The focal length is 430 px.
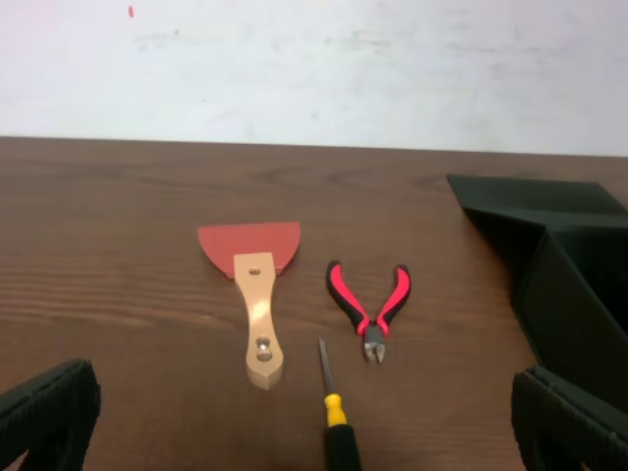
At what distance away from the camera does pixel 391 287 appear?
374 millimetres

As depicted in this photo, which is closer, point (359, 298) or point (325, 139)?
point (359, 298)

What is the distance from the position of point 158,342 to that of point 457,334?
22.8 centimetres

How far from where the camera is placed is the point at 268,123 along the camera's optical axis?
1.959 ft

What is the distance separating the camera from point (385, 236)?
439mm

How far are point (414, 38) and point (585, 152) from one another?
1.028 feet

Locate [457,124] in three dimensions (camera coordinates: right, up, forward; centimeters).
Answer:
(20.2, 15.6, 60.1)

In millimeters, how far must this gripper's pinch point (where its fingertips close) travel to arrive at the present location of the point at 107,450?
211

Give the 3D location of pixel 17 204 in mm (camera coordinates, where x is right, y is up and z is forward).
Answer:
(-324, 34, 455)

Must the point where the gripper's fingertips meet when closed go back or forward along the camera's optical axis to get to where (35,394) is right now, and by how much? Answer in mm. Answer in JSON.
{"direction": "back", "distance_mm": 21}

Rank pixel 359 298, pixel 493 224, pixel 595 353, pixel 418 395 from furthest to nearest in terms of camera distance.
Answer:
pixel 493 224, pixel 359 298, pixel 418 395, pixel 595 353

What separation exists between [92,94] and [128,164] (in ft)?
0.397

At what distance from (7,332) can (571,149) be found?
709mm

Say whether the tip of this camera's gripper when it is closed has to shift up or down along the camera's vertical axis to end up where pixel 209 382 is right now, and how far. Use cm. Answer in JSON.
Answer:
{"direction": "down", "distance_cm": 6.6}

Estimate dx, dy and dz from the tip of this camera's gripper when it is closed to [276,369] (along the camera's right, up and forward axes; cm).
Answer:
(-2.2, -5.5, 18.4)

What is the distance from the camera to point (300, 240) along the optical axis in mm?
403

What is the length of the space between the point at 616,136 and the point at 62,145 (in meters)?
0.787

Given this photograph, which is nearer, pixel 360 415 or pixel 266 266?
pixel 360 415

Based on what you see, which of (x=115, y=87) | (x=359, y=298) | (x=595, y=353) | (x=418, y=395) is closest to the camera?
(x=595, y=353)

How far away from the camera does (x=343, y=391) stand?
28.5 centimetres

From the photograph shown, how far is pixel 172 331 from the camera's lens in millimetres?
321

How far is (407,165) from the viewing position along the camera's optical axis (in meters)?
0.575

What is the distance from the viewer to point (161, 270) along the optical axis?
0.378 m

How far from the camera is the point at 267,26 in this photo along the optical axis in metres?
0.527

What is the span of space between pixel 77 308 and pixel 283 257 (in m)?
0.172

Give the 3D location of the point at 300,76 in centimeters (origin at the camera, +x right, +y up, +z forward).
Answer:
(-1.8, 21.0, 56.1)

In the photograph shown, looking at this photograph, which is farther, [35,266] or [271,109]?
[271,109]
